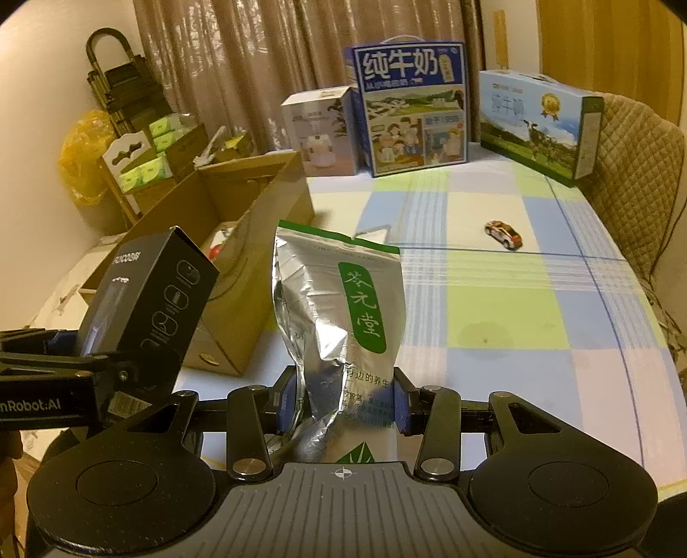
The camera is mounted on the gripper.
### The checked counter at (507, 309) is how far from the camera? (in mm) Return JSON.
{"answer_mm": 353}

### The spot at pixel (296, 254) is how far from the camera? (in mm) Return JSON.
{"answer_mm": 151}

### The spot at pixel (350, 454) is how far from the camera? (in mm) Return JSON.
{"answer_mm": 107}

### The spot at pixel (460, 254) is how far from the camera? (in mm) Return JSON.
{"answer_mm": 436}

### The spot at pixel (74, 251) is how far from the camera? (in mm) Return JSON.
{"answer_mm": 1269}

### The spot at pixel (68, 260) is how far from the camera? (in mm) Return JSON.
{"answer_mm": 1238}

